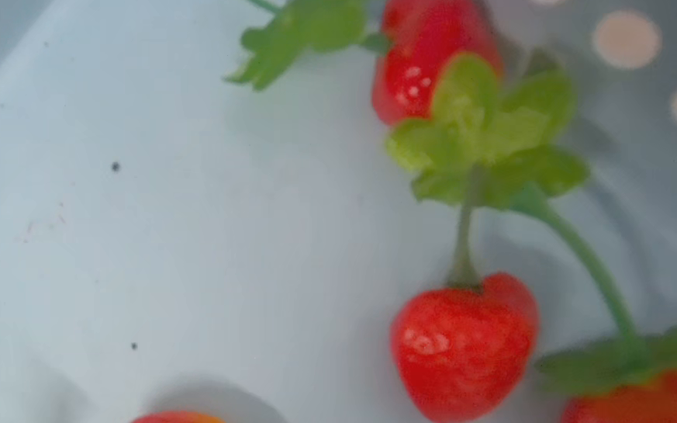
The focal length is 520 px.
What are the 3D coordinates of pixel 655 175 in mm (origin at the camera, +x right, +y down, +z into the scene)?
(51, -4, 110)

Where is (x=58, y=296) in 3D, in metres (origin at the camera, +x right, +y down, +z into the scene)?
(-0.057, 0.015, 0.096)

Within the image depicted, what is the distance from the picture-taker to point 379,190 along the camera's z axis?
0.109 metres

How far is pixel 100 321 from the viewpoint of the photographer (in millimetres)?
96

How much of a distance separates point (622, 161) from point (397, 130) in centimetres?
4.0

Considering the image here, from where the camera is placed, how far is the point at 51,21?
109 millimetres

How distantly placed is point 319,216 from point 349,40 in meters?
0.031

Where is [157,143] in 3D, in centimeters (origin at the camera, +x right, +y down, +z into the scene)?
(-3.7, -1.3, 10.7)

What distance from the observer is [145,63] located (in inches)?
4.33

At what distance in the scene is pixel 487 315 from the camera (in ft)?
0.298

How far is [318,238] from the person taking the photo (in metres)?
0.106

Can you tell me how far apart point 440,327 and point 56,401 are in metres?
0.073

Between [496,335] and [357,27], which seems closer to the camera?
[496,335]

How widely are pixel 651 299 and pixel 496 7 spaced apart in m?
0.055

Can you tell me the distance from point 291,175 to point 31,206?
0.179 feet

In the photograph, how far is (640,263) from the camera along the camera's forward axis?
110mm

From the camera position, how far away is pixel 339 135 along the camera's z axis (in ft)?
0.365

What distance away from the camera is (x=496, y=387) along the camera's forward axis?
0.091 m

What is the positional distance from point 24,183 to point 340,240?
67 mm
